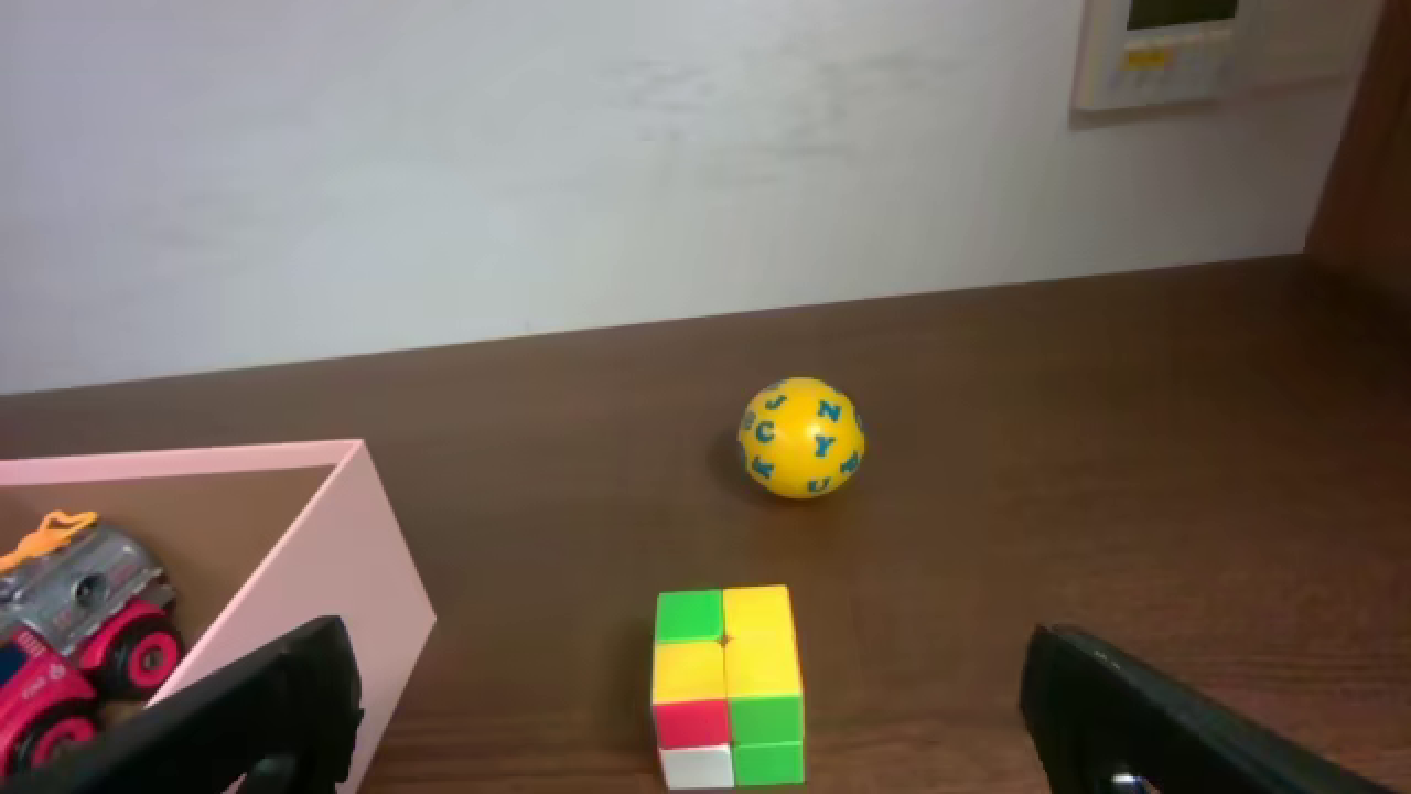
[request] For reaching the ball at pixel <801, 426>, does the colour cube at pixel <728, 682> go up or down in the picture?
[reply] up
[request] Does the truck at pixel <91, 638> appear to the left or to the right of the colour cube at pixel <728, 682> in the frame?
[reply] left
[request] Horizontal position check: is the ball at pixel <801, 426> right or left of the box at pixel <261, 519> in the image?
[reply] right
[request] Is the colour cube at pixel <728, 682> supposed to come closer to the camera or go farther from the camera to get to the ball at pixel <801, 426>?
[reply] farther
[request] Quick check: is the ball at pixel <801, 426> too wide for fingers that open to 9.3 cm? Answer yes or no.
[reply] no
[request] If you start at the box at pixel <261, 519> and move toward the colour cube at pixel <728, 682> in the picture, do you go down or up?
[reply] down
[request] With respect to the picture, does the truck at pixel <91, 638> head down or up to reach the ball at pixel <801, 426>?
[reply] up
